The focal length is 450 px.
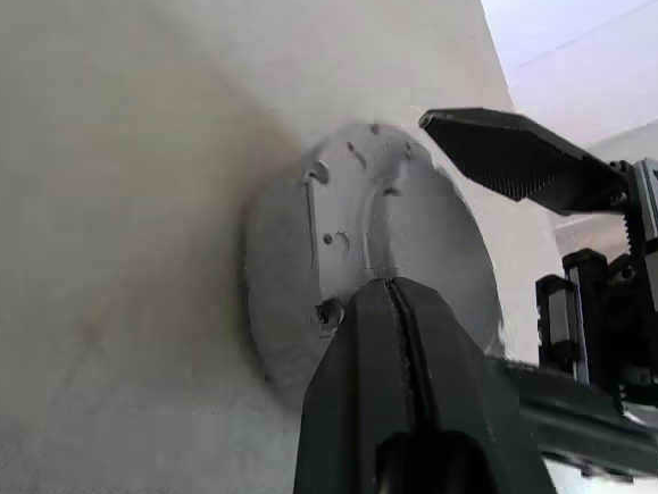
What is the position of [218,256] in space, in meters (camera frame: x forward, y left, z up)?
(0.113, 0.028, -0.002)

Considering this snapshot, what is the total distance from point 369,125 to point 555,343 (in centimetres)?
9.3

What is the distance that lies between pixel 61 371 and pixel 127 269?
0.077 feet

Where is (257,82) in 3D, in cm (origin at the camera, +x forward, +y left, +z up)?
(14.4, 2.3, 5.3)

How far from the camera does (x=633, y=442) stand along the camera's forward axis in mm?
106

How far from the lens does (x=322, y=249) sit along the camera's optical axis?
3.82 inches

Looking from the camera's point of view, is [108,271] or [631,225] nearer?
[108,271]

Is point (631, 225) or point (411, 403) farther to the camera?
point (631, 225)

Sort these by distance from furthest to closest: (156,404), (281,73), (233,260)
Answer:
(281,73), (233,260), (156,404)

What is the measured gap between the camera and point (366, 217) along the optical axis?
0.11m

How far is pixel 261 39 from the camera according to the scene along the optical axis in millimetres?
152

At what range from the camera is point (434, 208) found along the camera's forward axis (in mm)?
131

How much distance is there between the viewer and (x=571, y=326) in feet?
0.48

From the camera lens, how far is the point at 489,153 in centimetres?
14.5

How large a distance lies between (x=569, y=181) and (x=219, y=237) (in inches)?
4.44

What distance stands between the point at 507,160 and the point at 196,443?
12.3 cm

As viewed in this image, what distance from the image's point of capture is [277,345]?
0.11 m

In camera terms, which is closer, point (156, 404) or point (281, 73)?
point (156, 404)

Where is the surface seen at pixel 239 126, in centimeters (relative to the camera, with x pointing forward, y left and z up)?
(13.2, 2.6, 3.5)

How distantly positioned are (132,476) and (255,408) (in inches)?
1.24

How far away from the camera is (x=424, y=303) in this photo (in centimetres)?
7.9

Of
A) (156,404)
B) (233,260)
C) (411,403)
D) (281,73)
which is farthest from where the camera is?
(281,73)

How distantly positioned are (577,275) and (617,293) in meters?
0.02
